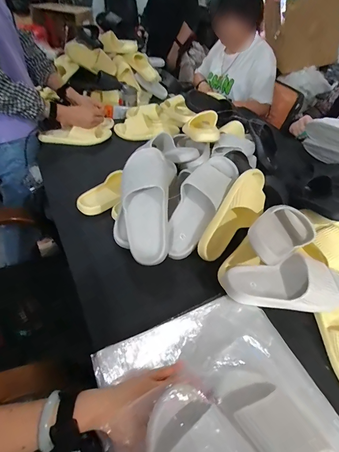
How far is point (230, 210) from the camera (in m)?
0.61
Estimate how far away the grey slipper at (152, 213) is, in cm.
64.4
